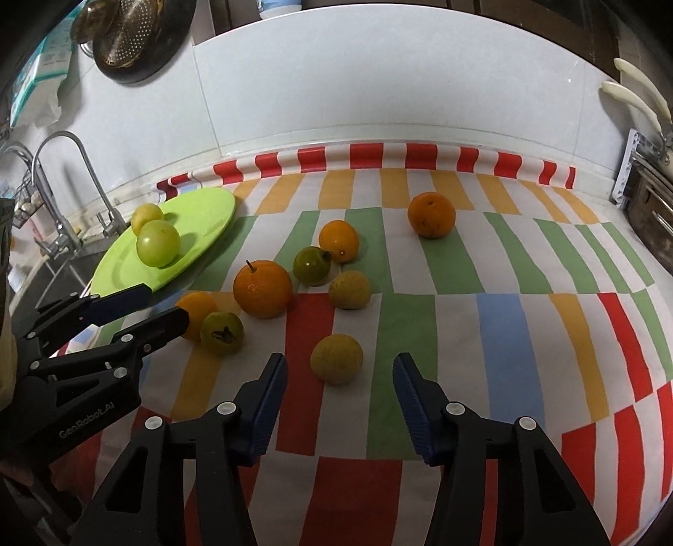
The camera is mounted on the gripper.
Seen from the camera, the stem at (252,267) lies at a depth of 15.9 centimetres.
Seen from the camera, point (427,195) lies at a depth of 20.3 centimetres.
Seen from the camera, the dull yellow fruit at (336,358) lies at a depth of 13.0 centimetres.
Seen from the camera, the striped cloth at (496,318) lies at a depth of 15.5 centimetres.
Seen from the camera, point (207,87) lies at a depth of 25.6 centimetres.
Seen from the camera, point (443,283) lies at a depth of 18.2 centimetres.
